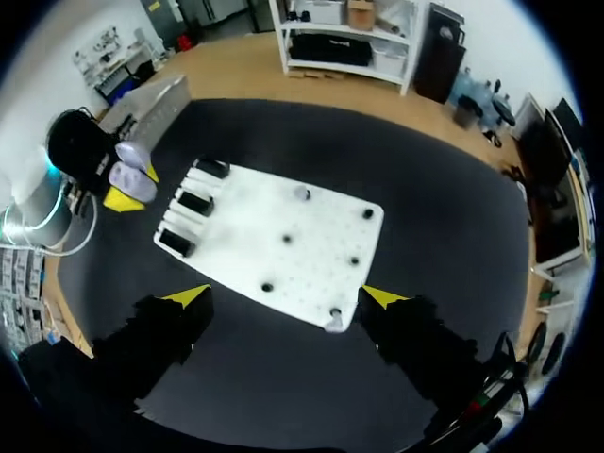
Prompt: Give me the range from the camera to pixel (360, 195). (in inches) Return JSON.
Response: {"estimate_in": 9.9}

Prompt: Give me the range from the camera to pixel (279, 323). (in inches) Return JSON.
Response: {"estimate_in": 8.2}

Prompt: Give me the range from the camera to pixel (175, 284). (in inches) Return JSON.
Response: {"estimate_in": 9.4}

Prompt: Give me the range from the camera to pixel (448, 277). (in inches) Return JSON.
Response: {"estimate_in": 7.7}

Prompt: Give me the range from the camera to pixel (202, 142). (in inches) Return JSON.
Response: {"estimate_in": 13.0}

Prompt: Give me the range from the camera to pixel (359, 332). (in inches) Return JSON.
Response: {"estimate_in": 7.6}

